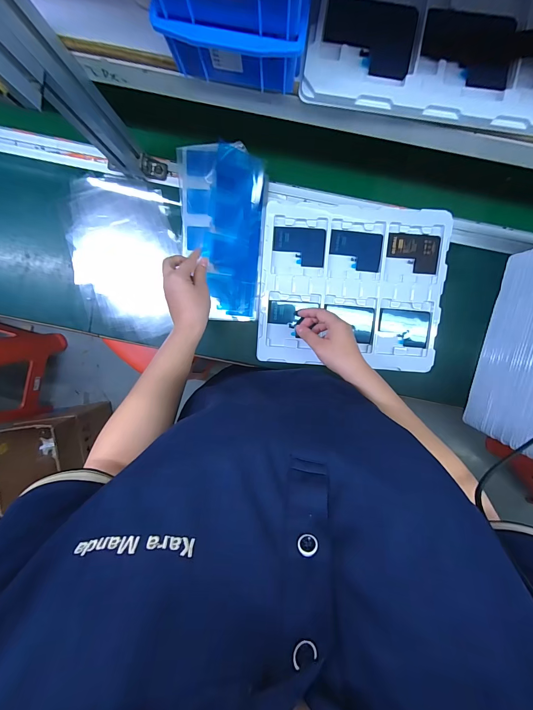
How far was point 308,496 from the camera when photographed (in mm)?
203

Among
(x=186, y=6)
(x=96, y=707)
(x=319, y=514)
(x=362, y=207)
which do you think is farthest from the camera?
(x=362, y=207)

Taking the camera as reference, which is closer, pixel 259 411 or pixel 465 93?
pixel 259 411

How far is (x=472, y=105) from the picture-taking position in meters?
0.31

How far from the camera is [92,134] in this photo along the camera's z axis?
16.40 inches

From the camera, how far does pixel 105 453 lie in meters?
0.36

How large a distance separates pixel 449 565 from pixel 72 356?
4.710 feet

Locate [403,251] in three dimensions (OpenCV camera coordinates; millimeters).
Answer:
(240, -182, 534)

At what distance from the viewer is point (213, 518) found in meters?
0.18

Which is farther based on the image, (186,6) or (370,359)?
(370,359)

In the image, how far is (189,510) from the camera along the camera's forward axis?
0.614 feet

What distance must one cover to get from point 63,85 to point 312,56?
0.28 meters

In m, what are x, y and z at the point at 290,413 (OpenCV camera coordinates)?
(0.022, 0.053, 0.276)

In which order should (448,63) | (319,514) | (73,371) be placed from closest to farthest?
(319,514) < (448,63) < (73,371)

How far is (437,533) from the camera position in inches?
7.70

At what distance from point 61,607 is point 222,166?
21.68 inches

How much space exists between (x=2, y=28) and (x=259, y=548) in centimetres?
46.4

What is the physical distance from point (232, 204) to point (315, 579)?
1.699ft

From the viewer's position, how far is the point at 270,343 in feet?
1.84

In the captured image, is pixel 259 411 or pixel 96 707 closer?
pixel 96 707

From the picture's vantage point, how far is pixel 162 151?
1.793ft

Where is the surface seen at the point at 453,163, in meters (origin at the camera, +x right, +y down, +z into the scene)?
(0.356, -0.365, 0.582)

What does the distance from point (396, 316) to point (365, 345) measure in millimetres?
76
